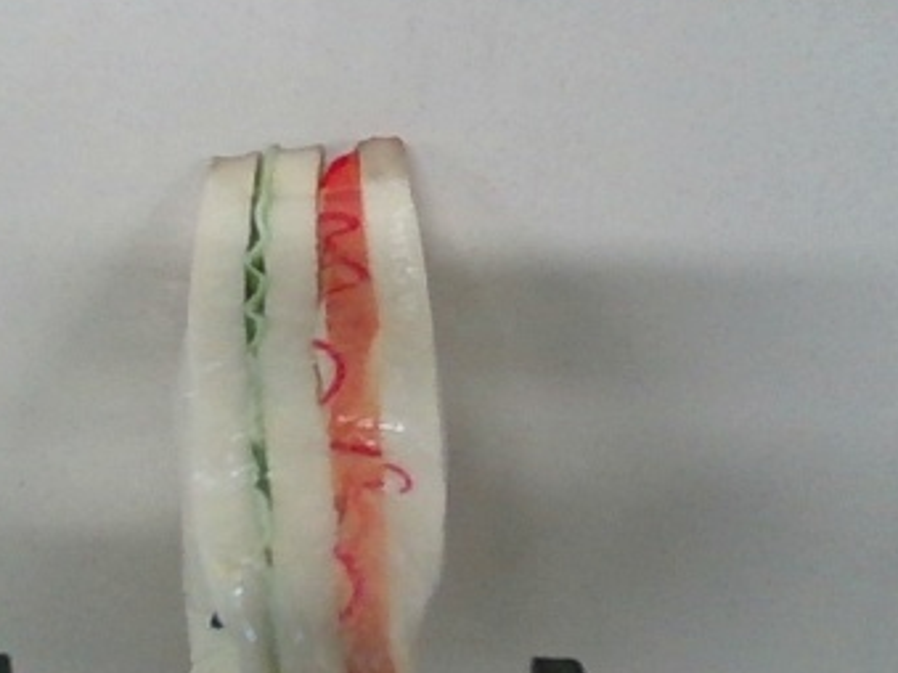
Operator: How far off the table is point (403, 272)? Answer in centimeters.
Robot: 4.2 cm
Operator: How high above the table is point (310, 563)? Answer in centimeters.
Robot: 7.0 cm
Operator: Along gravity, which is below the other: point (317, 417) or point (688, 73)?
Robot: point (688, 73)
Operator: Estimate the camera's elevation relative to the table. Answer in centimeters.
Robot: 25.0 cm
